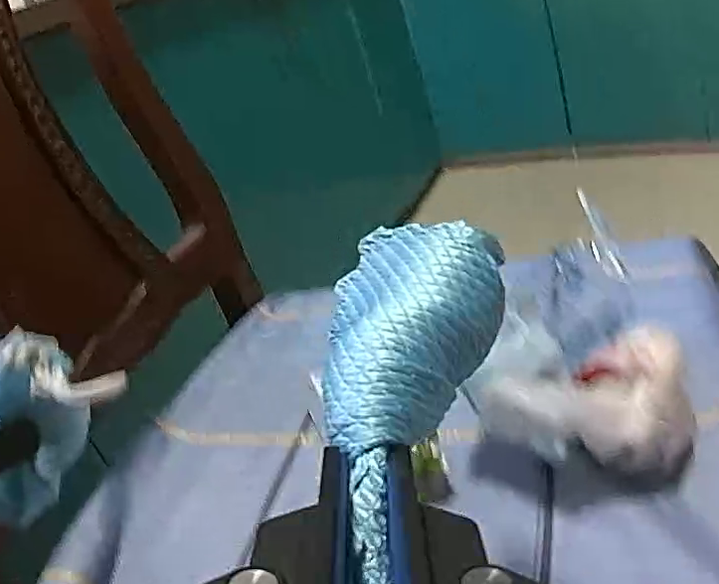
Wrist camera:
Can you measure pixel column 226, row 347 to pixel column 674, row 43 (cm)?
156.9
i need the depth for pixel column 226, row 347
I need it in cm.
52.9
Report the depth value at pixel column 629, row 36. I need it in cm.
151.6
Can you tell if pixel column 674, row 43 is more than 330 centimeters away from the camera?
no
